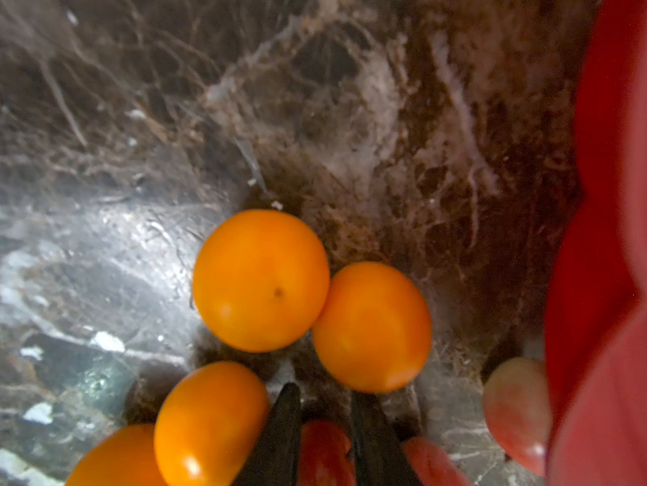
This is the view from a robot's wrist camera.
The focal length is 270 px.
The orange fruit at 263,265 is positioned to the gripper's left.
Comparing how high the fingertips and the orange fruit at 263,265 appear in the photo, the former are lower.
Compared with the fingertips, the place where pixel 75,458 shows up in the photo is lower.
